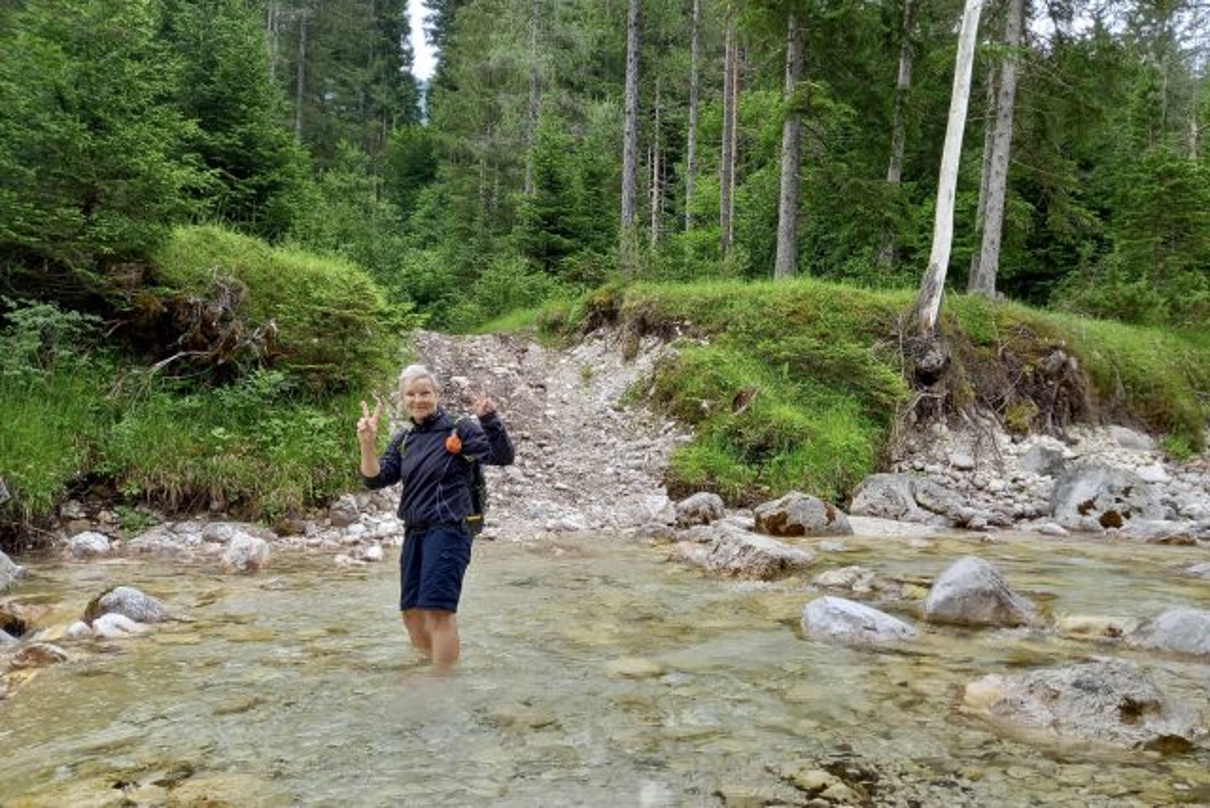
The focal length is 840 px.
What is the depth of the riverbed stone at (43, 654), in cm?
510.9
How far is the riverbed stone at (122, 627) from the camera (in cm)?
579.7
